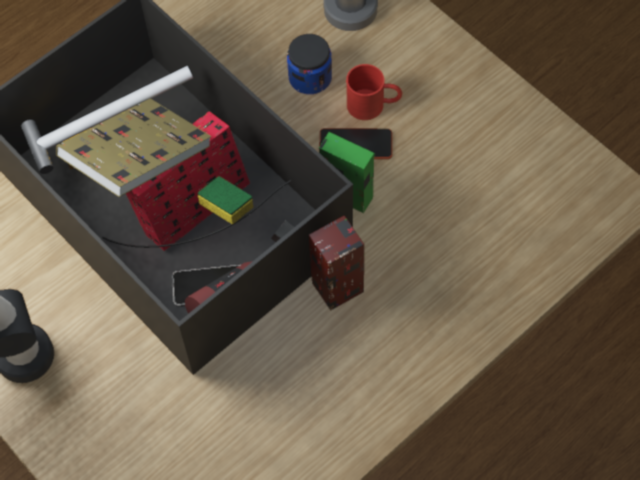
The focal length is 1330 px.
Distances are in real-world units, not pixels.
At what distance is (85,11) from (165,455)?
184.4 cm

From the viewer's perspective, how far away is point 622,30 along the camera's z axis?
12.289 feet

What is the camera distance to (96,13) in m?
3.816

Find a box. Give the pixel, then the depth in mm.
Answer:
(352,167), 2436 mm

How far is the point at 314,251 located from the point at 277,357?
222 mm

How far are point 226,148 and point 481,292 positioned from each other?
547 millimetres

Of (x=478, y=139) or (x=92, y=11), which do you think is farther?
(x=92, y=11)

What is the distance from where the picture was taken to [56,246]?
2549 mm

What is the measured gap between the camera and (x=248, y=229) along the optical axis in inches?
100.53

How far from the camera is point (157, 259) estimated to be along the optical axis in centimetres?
252.8

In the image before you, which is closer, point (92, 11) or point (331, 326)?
point (331, 326)

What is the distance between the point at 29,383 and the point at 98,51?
0.659 m

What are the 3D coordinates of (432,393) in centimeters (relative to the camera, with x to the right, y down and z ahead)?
(20.3, 27.6, 239.3)

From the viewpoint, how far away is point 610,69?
3685 millimetres

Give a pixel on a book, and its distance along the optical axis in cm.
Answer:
[133,147], 237.8 cm

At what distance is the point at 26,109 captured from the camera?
2.553 m

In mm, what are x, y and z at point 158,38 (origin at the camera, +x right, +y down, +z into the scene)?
(-321, -400, 2640)

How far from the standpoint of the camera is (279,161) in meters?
2.550
